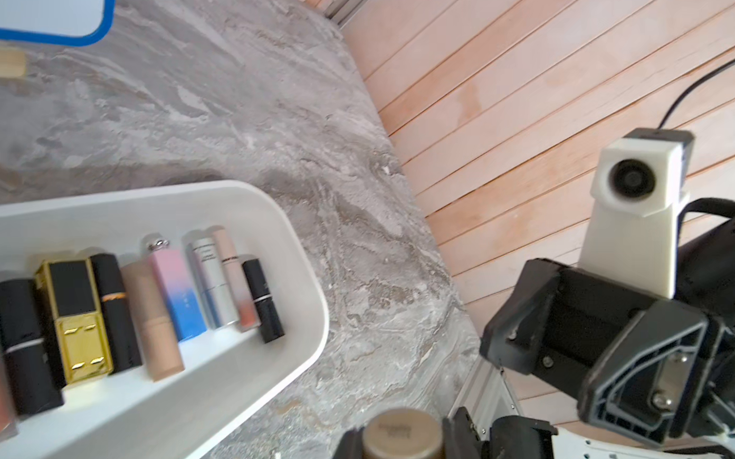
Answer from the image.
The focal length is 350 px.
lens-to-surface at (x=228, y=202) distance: 32.0 cm
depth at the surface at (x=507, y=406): 64.4 cm
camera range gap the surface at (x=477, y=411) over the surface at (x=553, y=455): 18.0 cm
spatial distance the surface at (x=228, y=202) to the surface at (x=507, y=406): 60.8 cm
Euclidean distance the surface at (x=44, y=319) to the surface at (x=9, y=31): 15.1 cm
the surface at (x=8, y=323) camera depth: 22.0 cm
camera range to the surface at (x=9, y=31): 21.2 cm
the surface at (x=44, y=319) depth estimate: 23.3 cm
